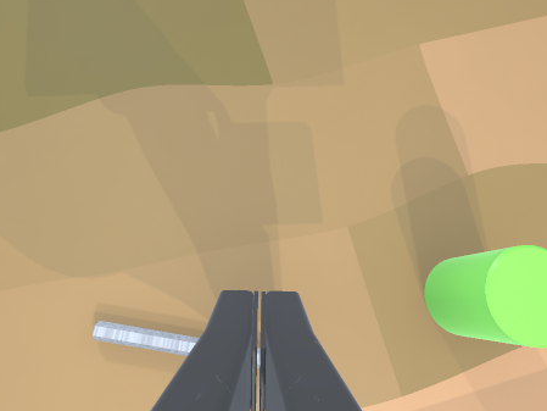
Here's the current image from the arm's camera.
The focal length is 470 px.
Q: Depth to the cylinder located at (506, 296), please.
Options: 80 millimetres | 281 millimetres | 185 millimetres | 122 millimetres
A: 122 millimetres
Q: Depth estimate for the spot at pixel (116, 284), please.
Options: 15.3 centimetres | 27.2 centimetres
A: 15.3 centimetres
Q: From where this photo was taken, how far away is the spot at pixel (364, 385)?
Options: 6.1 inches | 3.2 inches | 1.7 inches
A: 6.1 inches
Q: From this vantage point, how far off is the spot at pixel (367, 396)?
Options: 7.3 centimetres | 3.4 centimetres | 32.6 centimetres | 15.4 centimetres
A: 15.4 centimetres
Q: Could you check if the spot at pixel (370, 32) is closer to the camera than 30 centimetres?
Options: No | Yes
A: Yes
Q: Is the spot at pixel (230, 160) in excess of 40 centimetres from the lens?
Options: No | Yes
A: No
